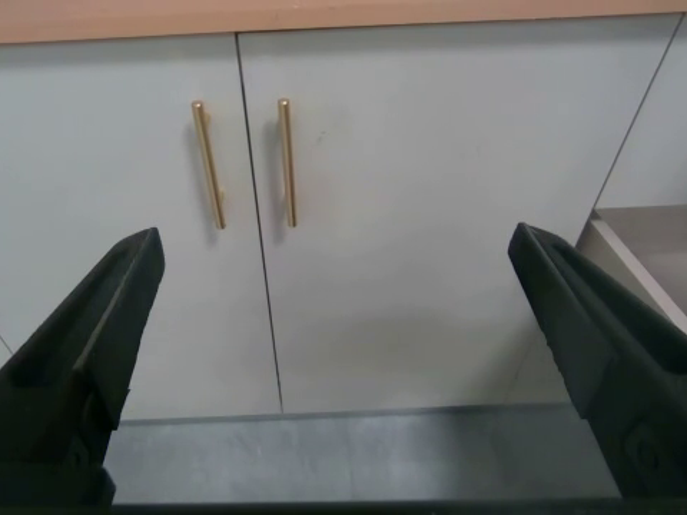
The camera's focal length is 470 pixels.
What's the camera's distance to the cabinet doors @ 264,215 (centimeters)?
52.6 centimeters
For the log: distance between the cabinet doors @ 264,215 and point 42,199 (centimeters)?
23.6 centimeters
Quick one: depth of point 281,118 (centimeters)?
42.3 centimeters
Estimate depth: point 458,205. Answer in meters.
0.552 meters
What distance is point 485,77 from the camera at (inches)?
17.7 inches
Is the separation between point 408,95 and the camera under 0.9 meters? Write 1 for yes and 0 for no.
1
